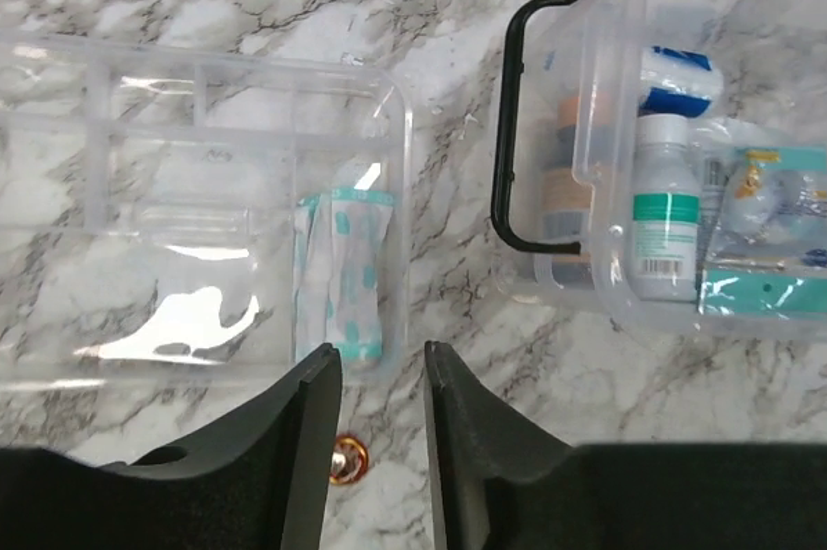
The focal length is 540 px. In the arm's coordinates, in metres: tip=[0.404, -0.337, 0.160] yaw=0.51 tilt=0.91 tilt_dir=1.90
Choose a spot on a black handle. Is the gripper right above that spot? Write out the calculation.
Black handle: at (510, 72)
Spot straight below the gripper: (334, 326)
Offset right in the image ≈ 0.069 m
Offset up in the image ≈ 0.111 m
Image right, in the arm's axes = (cos(yaw), sin(yaw)) = (cos(0.51), sin(0.51)) = (0.873, 0.488)
Image up, in the arm's axes = (-sin(yaw), cos(yaw)) = (-0.488, 0.873)
Move = offset right × image right + offset up × image up = 0.069 × (0.873, 0.488) + 0.111 × (-0.488, 0.873) = (0.006, 0.131) m
Goal = tip + move = (0.404, -0.337) + (0.006, 0.131) = (0.410, -0.206) m
Distance to move = √(0.006² + 0.131²) = 0.131 m
Lined up (within 0.02 m)? 0.131 ≥ 0.02, so no
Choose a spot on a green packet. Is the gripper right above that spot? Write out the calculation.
Green packet: at (729, 292)
Spot straight below the gripper: (334, 326)
Offset right in the image ≈ 0.213 m
Offset up in the image ≈ 0.017 m
Image right, in the arm's axes = (cos(yaw), sin(yaw)) = (cos(0.51), sin(0.51)) = (0.873, 0.488)
Image up, in the arm's axes = (-sin(yaw), cos(yaw)) = (-0.488, 0.873)
Move = offset right × image right + offset up × image up = 0.213 × (0.873, 0.488) + 0.017 × (-0.488, 0.873) = (0.178, 0.119) m
Goal = tip + move = (0.404, -0.337) + (0.178, 0.119) = (0.582, -0.218) m
Distance to move = √(0.178² + 0.119²) = 0.214 m
Lined up (within 0.02 m)? 0.214 ≥ 0.02, so no
